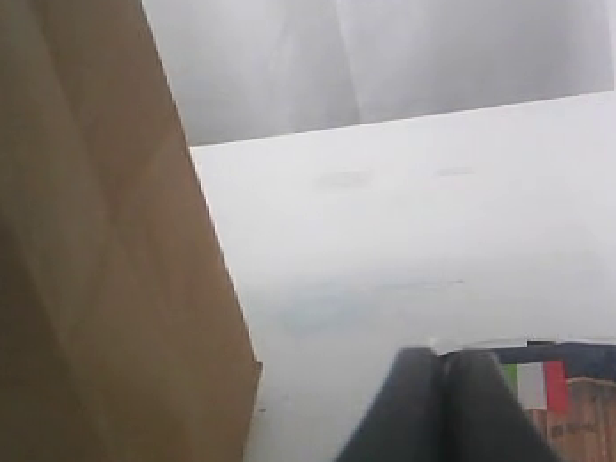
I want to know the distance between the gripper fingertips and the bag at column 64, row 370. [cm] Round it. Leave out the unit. 16
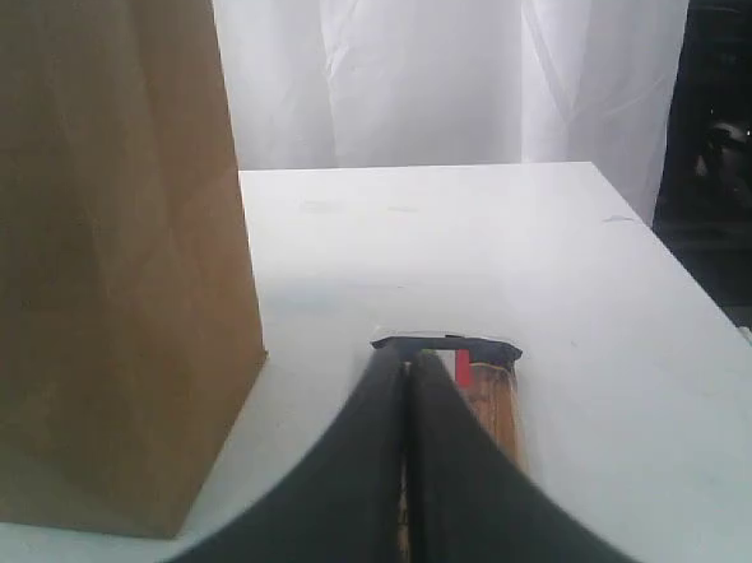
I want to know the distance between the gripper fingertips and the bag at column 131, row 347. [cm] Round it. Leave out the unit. 17
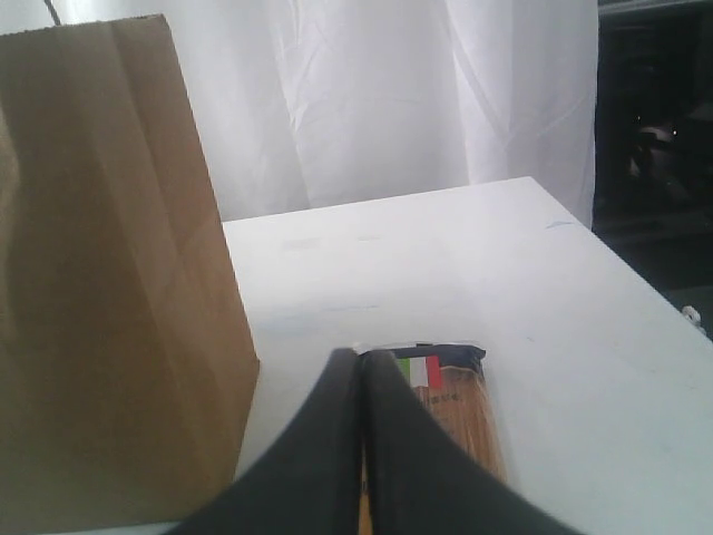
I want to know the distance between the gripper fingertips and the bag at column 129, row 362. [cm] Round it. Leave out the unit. 18
